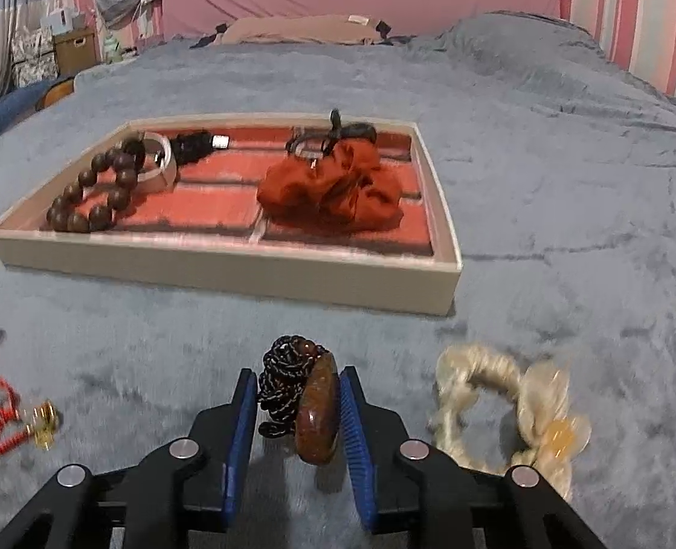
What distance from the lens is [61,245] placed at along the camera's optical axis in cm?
18.8

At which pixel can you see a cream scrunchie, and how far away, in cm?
[504, 417], 15.5 cm

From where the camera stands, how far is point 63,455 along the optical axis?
4.57 inches

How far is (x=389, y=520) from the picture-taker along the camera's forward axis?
61 millimetres

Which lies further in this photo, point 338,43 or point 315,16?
point 315,16

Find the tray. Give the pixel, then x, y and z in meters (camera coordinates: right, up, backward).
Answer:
(228, 265), at (-0.056, 0.005, -0.186)

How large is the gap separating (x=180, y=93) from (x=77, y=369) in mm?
614

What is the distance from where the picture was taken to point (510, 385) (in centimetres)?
15.8

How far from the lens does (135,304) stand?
19.1cm

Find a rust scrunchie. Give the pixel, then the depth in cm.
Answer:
(329,193), 23.1 cm

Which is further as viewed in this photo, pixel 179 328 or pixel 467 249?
pixel 467 249

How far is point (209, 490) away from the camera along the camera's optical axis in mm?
62

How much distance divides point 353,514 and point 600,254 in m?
0.280

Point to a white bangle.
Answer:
(164, 162)

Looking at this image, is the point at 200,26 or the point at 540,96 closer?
the point at 540,96

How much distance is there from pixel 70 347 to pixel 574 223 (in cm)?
40.0

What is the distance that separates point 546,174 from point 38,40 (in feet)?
7.279

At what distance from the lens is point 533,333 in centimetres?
19.6

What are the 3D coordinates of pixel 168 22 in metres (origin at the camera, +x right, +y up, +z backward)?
(-0.805, 1.291, -1.424)

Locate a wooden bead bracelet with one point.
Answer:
(93, 193)

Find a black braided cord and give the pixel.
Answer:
[281, 388]

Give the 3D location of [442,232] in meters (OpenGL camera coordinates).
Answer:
(0.065, 0.026, -0.225)

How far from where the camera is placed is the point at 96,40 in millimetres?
1508
